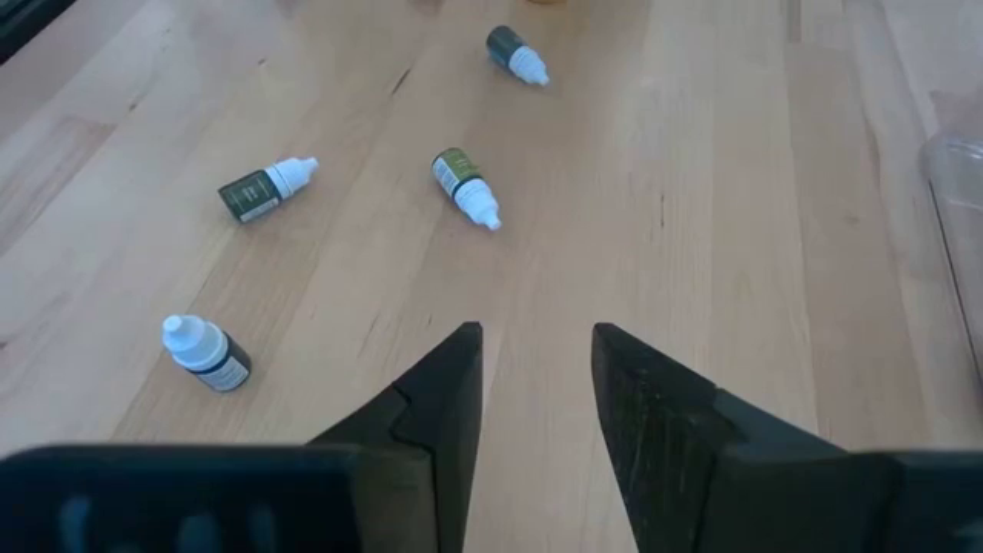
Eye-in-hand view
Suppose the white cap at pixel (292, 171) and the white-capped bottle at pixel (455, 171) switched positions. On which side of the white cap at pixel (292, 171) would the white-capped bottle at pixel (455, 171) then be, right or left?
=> left
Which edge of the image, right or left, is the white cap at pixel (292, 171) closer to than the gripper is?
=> left
